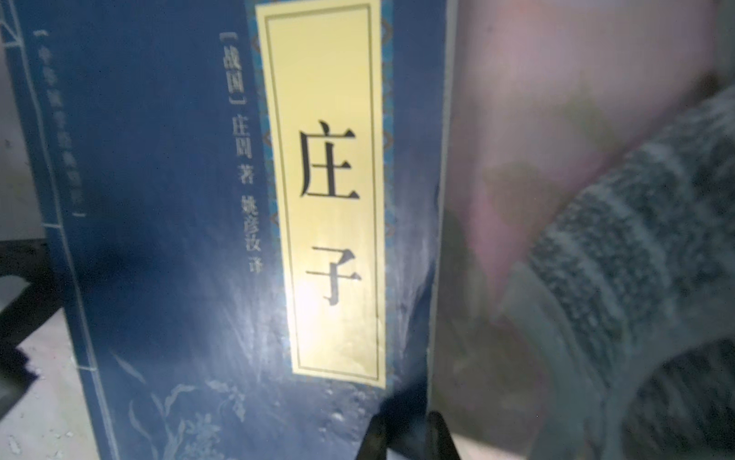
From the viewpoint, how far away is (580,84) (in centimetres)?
6.8

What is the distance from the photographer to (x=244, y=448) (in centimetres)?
10.5

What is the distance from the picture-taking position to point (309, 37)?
0.237 feet

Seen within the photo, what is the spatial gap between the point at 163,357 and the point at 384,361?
0.239ft

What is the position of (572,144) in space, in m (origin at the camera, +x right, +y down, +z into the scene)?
(0.049, -0.019, 0.070)

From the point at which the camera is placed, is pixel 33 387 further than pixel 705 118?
Yes

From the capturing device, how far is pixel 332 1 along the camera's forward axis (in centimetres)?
6.8

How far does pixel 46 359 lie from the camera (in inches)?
6.18

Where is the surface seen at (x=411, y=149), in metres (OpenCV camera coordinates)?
(0.011, -0.018, 0.076)

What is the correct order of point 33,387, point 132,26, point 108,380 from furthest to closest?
point 33,387
point 108,380
point 132,26

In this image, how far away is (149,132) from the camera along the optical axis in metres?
0.090

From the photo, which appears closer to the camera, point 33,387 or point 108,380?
point 108,380

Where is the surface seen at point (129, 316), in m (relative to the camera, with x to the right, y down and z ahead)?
(-0.076, 0.026, 0.106)

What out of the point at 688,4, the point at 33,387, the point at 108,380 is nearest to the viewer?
the point at 688,4

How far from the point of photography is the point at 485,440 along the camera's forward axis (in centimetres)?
9.0

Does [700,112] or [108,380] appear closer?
[700,112]

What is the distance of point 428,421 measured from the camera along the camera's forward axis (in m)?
0.083

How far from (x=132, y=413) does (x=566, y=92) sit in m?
0.167

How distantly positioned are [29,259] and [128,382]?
0.174 ft

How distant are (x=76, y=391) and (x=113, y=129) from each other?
132 millimetres

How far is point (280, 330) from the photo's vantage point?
0.317 feet

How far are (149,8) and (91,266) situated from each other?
0.075 metres
